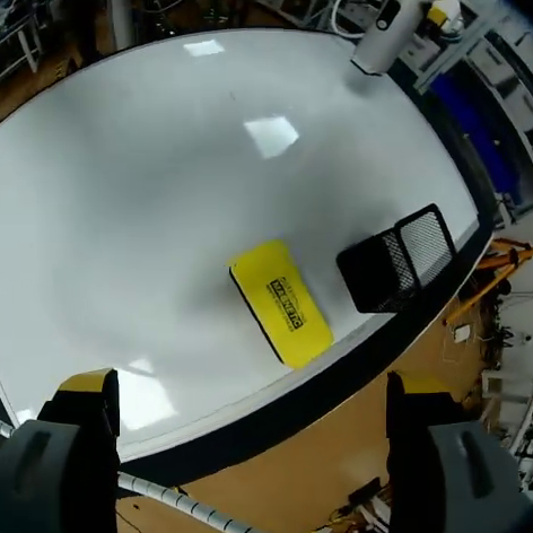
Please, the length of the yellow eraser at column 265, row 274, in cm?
10.9
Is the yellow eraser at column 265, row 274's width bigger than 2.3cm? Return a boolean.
True
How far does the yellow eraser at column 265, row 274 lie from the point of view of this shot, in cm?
20.1
